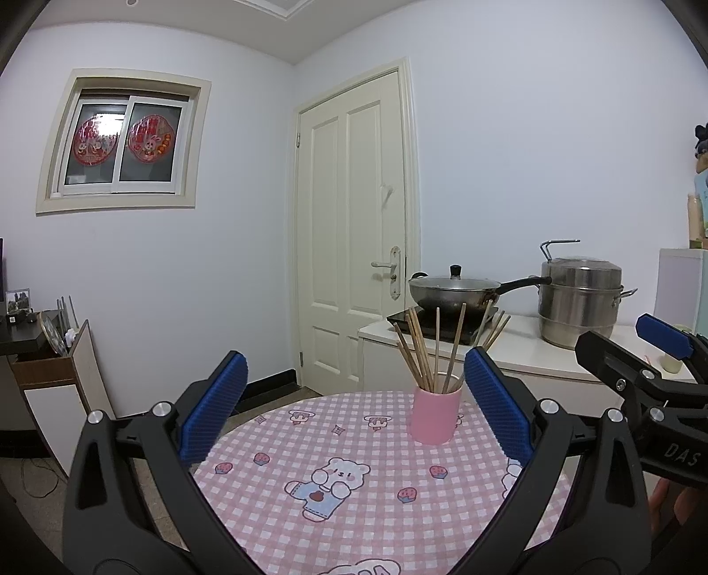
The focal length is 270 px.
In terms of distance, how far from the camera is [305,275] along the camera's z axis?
1745 millimetres

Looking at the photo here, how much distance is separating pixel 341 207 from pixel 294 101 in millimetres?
1016

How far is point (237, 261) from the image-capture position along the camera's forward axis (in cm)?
157.0

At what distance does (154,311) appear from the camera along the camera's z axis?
1.184 m

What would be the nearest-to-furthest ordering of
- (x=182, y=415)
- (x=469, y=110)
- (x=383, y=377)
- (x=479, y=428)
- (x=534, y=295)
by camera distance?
1. (x=182, y=415)
2. (x=479, y=428)
3. (x=383, y=377)
4. (x=534, y=295)
5. (x=469, y=110)

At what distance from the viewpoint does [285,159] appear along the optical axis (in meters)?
1.765

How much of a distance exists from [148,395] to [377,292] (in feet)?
4.785

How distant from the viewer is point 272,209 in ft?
5.672

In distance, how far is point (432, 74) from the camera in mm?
1048

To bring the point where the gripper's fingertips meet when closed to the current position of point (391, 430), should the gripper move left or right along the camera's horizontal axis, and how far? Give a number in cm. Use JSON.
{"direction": "right", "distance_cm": 6.3}

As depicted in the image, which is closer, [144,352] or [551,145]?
[551,145]

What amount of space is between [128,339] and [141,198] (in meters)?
0.758

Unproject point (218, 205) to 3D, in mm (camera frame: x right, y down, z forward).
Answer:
(-816, -403, 1450)

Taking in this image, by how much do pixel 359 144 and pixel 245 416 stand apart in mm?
1734

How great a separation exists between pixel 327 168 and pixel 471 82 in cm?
95.9

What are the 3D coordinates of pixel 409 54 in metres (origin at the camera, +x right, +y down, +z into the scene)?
(0.286, -1.181, 1.108)

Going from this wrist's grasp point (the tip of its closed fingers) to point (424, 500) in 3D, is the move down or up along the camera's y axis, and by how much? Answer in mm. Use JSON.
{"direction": "down", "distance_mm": 265}

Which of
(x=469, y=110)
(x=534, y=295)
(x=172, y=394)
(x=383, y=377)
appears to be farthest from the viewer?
(x=172, y=394)

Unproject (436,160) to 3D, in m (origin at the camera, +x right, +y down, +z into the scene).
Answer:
(0.357, -0.499, 1.109)

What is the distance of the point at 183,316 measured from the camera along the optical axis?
1.320 m

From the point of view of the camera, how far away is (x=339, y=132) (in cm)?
147.6

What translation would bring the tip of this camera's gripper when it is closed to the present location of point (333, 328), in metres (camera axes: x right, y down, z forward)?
(-0.134, 0.297, 1.487)

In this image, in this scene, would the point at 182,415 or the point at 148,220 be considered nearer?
the point at 182,415

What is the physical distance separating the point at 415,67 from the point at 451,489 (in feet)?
5.270

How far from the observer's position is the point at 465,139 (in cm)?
100.9

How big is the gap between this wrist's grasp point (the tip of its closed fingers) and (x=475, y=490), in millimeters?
338

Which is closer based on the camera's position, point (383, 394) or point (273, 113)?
point (383, 394)
